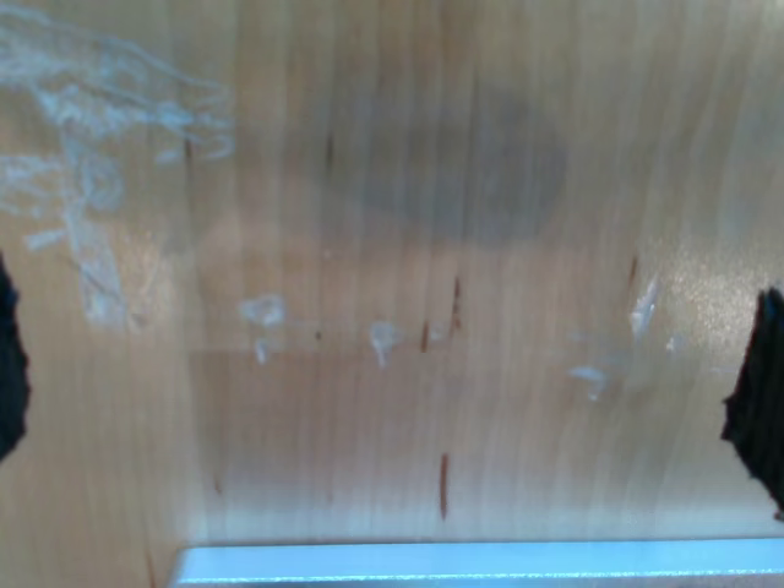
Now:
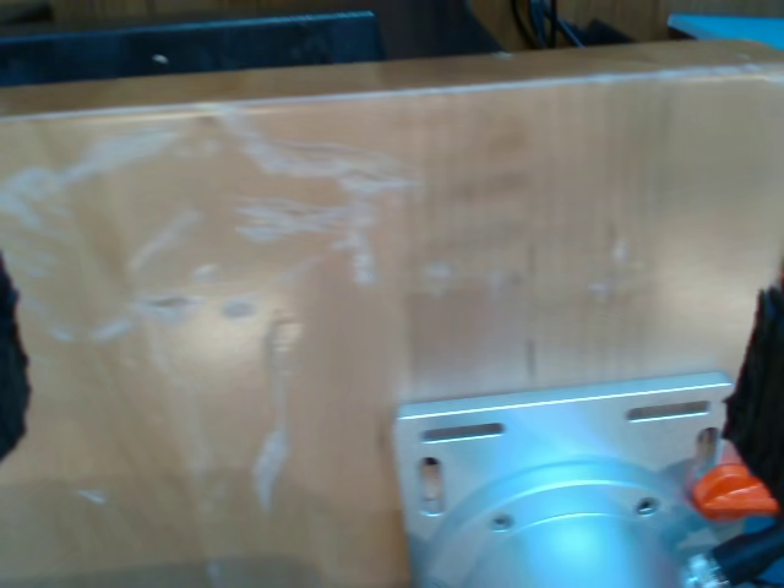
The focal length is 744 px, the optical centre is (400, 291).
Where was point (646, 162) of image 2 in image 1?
[723, 130]
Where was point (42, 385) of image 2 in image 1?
out of view
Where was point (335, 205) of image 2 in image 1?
[25, 148]
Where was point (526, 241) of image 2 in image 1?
[451, 271]
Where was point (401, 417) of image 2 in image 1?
[181, 577]
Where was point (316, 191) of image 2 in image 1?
out of view
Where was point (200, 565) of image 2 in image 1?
out of view
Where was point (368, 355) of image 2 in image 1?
[123, 458]
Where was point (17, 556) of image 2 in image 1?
out of view
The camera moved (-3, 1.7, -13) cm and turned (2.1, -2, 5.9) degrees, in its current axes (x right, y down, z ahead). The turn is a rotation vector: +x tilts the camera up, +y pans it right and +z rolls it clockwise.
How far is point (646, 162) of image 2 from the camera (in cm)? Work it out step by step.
Same point in image 1: (723, 130)
Lens distortion: small
Without the rotation = (723, 130) rotated by (-2.1, 2, -5.9) degrees = (734, 122)
Shift in x = 734 − 646 = 88 px
Pixels from centre = 734 − 400 = 334 px
Depth = (focal length × move right − pixels from centre × move ahead) ÷ shift = (744 × (-3) − 334 × (-13)) ÷ 88 = (-2232 − (-4342)) ÷ 88 = 2110 ÷ 88 = 24.0 cm
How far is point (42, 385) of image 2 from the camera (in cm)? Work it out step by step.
Same point in image 1: out of view, so can't triangulate
Depth ≈ 26.2 cm
